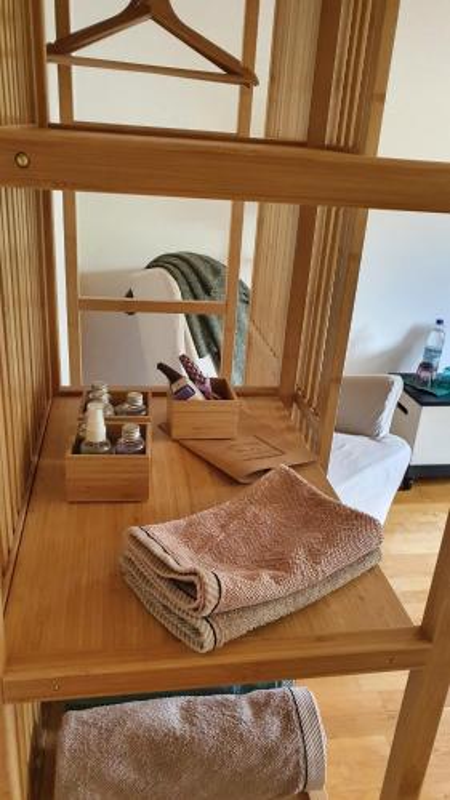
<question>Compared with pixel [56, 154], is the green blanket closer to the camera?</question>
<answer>No.</answer>
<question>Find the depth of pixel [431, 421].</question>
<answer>It's about 4.74 metres away.</answer>
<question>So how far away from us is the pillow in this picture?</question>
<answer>The pillow sits about 4.20 metres away.</answer>
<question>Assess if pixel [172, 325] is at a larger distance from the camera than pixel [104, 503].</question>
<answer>Yes.</answer>
